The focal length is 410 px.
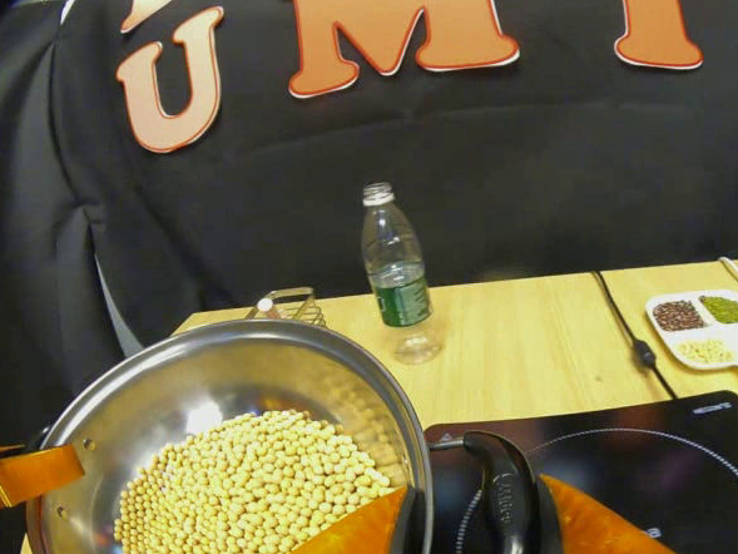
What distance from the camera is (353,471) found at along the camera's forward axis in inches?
7.49

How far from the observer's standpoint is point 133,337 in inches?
33.13

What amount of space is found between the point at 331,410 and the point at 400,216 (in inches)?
9.92

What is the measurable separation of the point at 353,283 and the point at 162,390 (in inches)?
19.32

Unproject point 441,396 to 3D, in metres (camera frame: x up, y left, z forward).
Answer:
(-0.141, -0.072, 0.395)

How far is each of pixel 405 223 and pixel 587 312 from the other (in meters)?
0.266

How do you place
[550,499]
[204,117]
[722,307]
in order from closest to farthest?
[550,499] < [722,307] < [204,117]

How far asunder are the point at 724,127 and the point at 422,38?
0.503 m

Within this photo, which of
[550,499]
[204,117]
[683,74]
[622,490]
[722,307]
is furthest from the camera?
[204,117]

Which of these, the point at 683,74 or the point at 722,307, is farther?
the point at 683,74

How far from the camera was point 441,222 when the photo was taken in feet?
2.062

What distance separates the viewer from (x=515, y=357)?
418 mm

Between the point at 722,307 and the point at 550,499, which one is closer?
the point at 550,499

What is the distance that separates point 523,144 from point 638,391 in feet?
1.388

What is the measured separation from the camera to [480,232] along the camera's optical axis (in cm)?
61.9

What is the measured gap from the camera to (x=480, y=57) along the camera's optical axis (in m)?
0.487

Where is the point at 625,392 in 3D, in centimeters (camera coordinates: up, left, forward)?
(-12.5, -24.0, 30.9)

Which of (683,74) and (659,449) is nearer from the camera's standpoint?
(659,449)

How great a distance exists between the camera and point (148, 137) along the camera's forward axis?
0.651 m

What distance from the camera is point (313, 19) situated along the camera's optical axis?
1.666ft

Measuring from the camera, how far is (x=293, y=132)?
0.610m

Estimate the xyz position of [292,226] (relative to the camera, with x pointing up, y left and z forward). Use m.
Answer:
(0.101, 0.137, 0.694)

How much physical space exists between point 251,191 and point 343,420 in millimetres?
565
